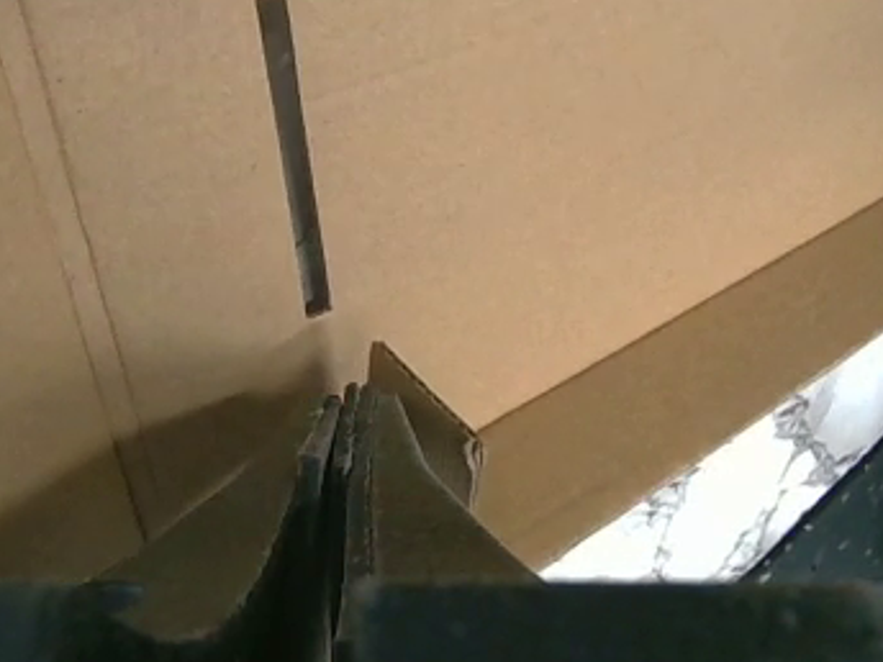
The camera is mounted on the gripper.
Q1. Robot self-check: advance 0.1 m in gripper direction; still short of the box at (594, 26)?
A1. no

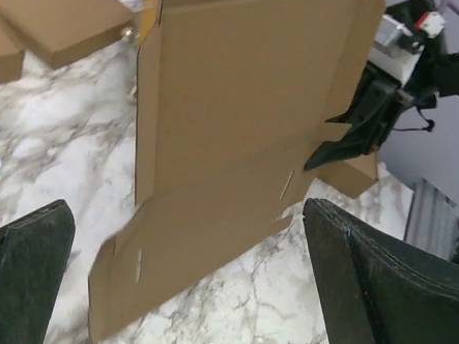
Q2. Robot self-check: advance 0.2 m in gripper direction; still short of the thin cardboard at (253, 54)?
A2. no

